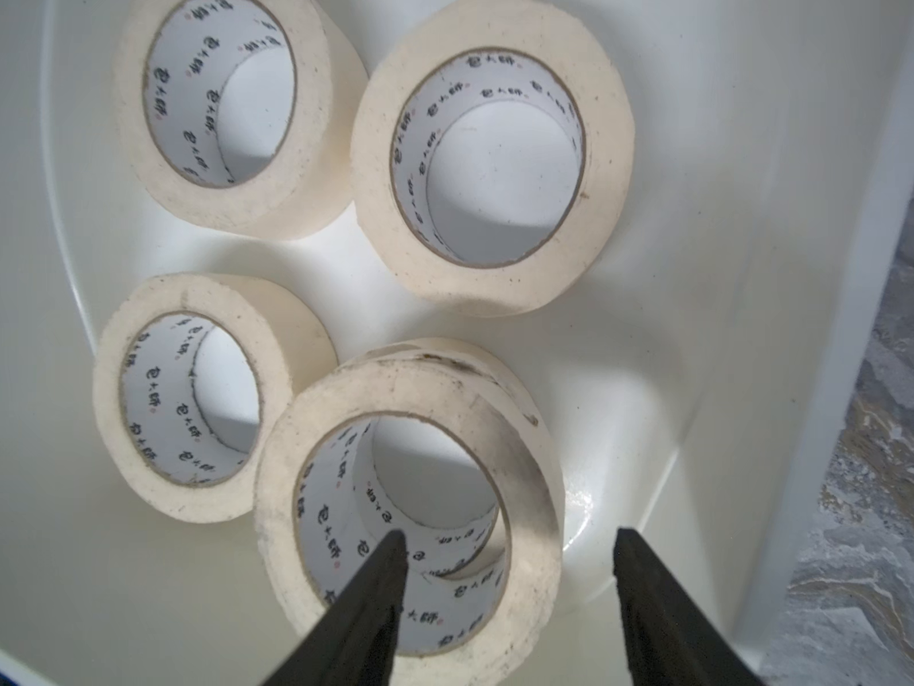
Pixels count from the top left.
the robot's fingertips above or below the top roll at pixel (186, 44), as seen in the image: below
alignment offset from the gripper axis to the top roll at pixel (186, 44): left: 163 mm, up: 122 mm
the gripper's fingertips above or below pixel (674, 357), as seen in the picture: below
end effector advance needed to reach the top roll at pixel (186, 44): 164 mm
